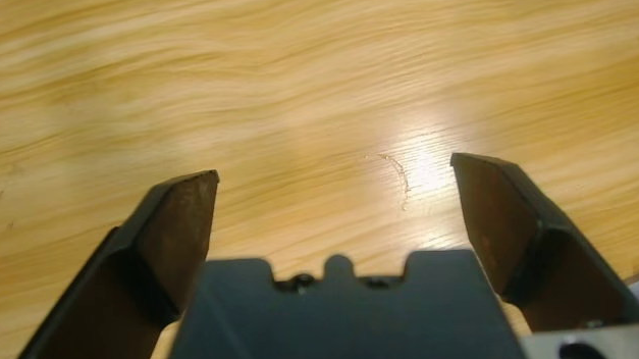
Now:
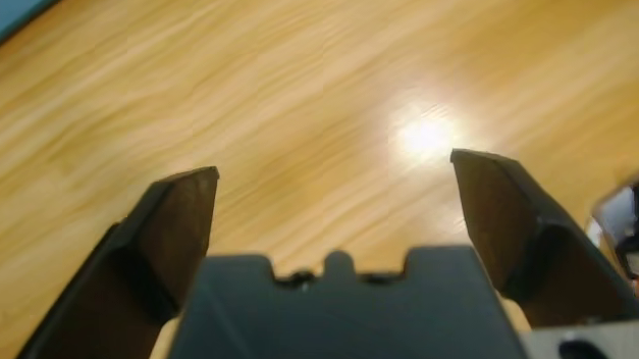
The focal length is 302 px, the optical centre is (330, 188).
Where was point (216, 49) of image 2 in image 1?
[318, 25]
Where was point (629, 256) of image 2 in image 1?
hidden
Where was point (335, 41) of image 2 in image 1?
[433, 56]
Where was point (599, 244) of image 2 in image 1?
hidden
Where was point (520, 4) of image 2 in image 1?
[607, 79]
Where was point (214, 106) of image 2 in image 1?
[297, 81]
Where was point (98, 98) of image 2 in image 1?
[184, 34]
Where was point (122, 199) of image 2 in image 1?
[175, 144]
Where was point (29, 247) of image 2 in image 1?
[59, 162]
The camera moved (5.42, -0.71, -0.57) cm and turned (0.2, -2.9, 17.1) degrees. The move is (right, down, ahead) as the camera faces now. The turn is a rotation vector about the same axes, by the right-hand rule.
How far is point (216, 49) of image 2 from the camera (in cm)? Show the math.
Same point in image 1: (318, 25)
Lens distortion: small
Corrected for the turn = (318, 25) rotated by (-0.2, 2.9, -17.1) degrees = (286, 36)
Disparity in x = 286 - 216 = 70 px
Pixels from centre = 286 - 330 = -44 px
Depth = (focal length × move right - pixels from centre × move ahead) / disparity = (302 × 5.42 - (-44) × (-0.57)) / 70 = (1636.84 - 25.08) / 70 = 1611.76 / 70 = 23.0 cm
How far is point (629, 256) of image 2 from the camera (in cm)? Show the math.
Same point in image 1: hidden, so can't triangulate
Estimated depth ≈ 26.8 cm
